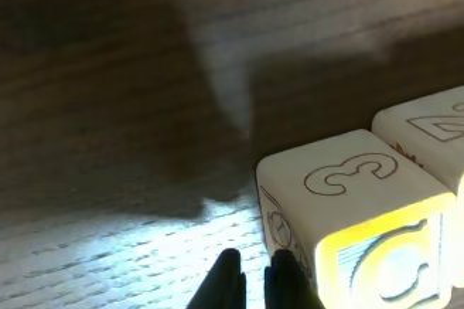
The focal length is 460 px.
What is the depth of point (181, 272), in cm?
10.9
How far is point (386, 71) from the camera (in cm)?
10.8
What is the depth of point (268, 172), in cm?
9.9
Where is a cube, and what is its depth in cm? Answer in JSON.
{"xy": [357, 209], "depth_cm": 8.3}
